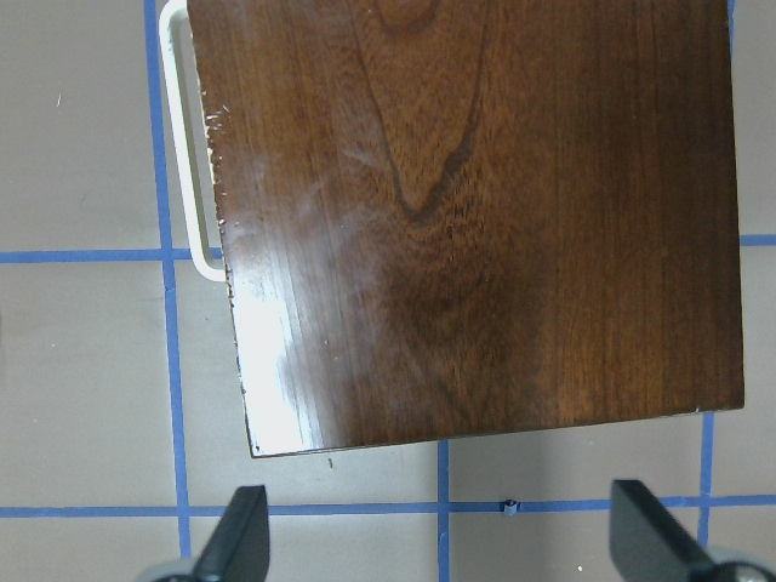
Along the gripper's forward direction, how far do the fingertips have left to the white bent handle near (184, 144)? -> 0.193 m
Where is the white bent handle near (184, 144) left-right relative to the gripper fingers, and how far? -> left 0.138 m
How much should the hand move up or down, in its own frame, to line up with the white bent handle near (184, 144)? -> up 0.126 m
